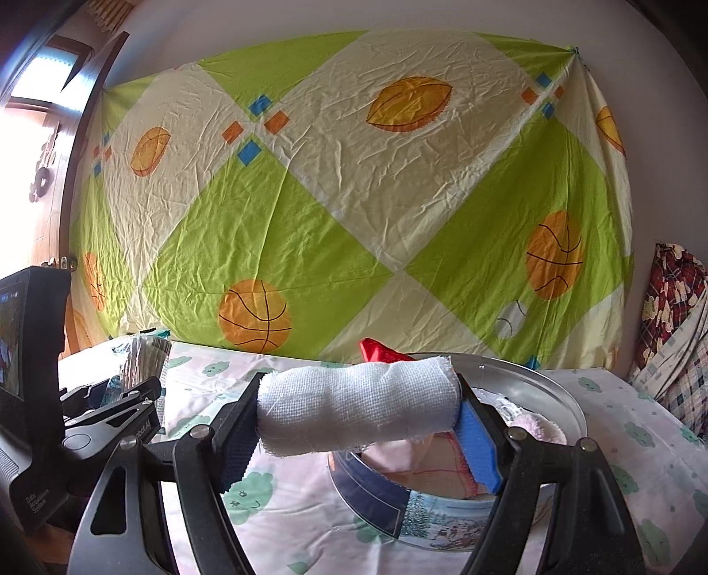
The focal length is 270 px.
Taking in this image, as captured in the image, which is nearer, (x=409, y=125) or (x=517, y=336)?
(x=409, y=125)

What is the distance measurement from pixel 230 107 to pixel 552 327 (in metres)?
0.742

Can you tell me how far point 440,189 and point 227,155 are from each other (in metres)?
0.377

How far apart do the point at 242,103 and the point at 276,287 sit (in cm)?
36.5

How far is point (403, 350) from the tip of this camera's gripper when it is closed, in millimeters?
354

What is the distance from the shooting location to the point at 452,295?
44.0cm

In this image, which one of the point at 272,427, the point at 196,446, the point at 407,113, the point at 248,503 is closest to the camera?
the point at 196,446

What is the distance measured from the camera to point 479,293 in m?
0.431

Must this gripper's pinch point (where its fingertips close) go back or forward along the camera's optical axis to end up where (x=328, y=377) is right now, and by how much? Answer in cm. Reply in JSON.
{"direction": "back", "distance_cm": 2.9}

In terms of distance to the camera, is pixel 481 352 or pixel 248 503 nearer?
pixel 248 503

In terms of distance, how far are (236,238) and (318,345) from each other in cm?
24.0

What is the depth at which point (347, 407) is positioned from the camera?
9.2cm

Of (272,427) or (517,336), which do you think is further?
(517,336)

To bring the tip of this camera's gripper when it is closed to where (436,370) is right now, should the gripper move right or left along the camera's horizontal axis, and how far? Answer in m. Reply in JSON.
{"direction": "right", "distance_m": 0.029}

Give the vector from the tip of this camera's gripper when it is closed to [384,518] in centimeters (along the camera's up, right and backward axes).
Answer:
(-11.2, 1.8, -1.6)

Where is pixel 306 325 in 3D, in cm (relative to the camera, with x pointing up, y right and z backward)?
(-3.7, -8.7, -46.6)

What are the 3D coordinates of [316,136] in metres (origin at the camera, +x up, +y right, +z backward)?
(0.274, -0.066, -0.380)

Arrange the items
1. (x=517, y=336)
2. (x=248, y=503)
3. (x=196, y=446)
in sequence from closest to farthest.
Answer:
(x=196, y=446) < (x=248, y=503) < (x=517, y=336)

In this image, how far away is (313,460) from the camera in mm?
239

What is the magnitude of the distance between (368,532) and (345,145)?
48.3cm

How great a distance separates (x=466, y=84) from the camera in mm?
334

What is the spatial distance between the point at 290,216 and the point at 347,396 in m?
0.376

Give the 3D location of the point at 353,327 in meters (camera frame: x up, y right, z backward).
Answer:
(-0.039, -0.006, -0.466)

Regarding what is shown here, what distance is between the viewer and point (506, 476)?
5.5 cm

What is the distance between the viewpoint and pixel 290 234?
0.417 m

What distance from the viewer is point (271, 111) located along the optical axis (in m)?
0.376

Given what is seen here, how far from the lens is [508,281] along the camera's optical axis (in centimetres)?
41.6
